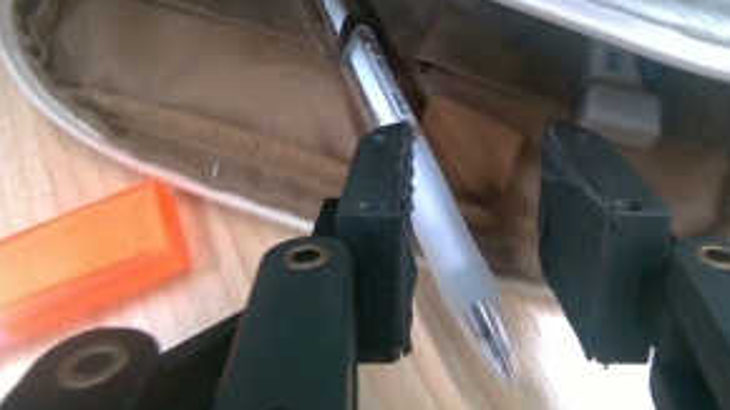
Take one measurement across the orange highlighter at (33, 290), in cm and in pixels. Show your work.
Physical size: about 2.3 cm
Edge pixels: (11, 237), (49, 327)
Apparent size = sqrt((49 - 11)^2 + (327 - 237)^2) = 98 px
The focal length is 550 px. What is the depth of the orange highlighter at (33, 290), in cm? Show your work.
Depth = focal length * physical size / apparent size = 550 * 2.3 / 98 = 12.9 cm
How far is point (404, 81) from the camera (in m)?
0.15
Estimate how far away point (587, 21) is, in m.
0.09
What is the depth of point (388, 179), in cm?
8.0
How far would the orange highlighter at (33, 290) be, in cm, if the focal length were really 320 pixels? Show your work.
Depth = focal length * physical size / apparent size = 320 * 2.3 / 98 = 7.5 cm
